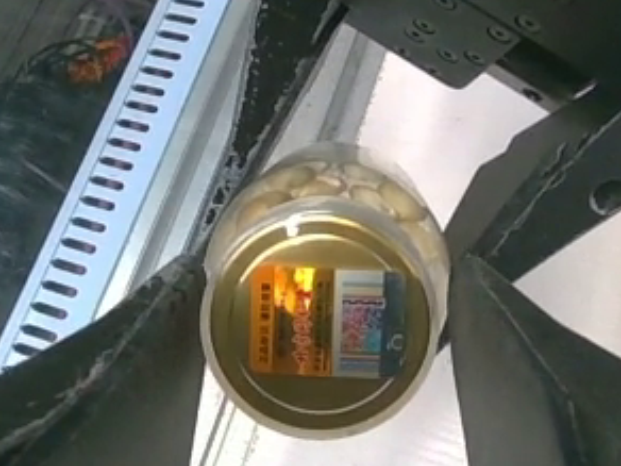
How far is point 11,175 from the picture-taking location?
41.7cm

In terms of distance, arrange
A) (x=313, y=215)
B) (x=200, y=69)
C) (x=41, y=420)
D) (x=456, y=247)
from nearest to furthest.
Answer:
(x=41, y=420) < (x=313, y=215) < (x=456, y=247) < (x=200, y=69)

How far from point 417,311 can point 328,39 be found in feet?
0.220

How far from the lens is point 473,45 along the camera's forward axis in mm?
195

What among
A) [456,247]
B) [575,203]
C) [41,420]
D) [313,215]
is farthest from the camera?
[456,247]

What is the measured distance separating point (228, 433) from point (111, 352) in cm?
27.1

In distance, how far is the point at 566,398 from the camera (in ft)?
0.276

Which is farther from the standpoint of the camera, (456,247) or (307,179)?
(456,247)

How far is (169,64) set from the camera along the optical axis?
1.399 ft

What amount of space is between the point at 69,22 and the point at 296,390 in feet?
1.177

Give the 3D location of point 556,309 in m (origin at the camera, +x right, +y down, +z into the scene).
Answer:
(0.107, 0.033, 0.359)

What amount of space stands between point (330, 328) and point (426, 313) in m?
0.016

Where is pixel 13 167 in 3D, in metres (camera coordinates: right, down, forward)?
(-0.149, -0.034, 0.418)

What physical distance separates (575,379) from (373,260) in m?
0.054

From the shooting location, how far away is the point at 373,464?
1.140 feet

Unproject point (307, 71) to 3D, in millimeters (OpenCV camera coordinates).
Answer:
(-1, -34, 173)

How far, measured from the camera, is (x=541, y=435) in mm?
82

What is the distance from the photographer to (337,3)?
6.51 inches

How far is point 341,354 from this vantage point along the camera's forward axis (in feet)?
0.468

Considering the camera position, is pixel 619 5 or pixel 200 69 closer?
pixel 619 5

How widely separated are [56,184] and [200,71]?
0.091 metres

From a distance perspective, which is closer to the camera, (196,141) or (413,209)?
(413,209)

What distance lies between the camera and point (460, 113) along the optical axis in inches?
15.55
